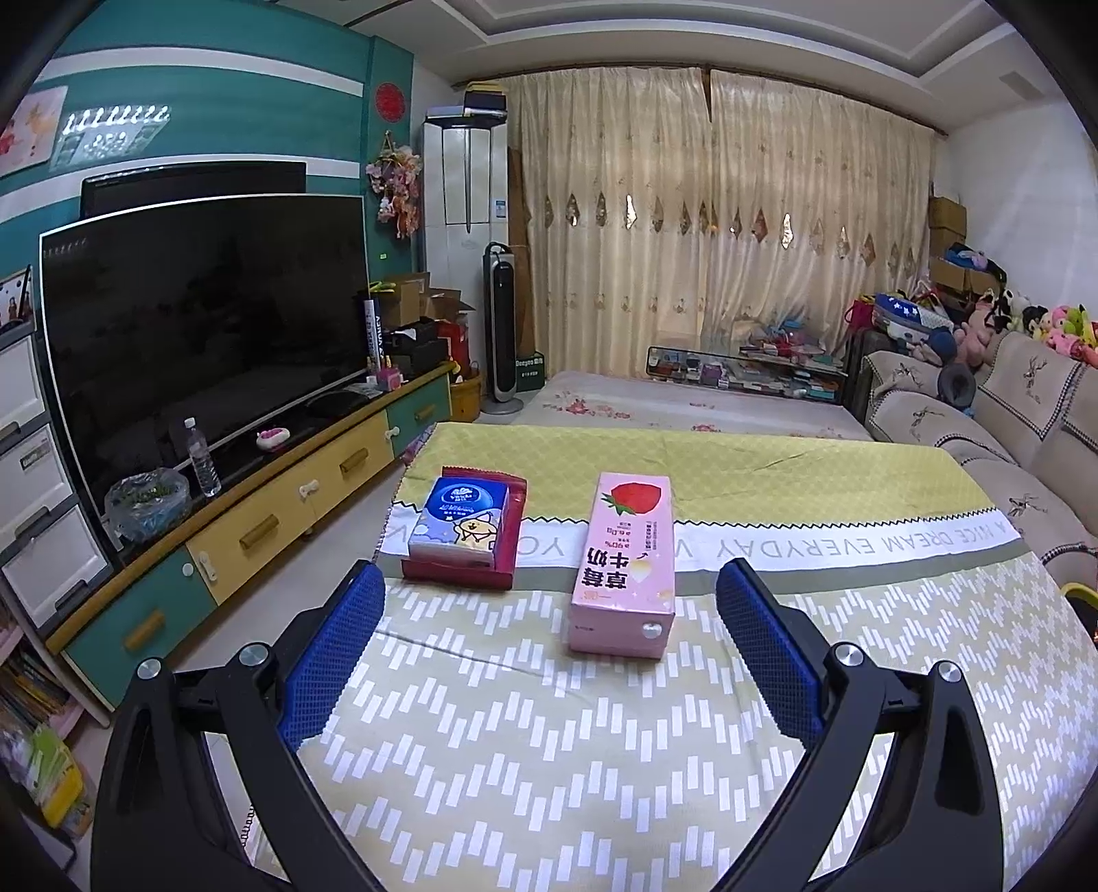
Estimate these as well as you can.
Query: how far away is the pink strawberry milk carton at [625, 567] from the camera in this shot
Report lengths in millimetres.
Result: about 210 mm
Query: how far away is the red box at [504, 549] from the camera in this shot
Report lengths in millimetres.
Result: about 266 mm
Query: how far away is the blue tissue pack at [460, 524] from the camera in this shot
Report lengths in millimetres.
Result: about 255 mm
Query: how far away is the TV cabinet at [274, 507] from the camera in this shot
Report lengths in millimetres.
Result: about 1138 mm
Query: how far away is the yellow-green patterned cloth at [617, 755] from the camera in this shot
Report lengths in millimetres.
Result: about 149 mm
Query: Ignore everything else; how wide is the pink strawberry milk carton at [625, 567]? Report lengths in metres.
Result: about 0.049 m
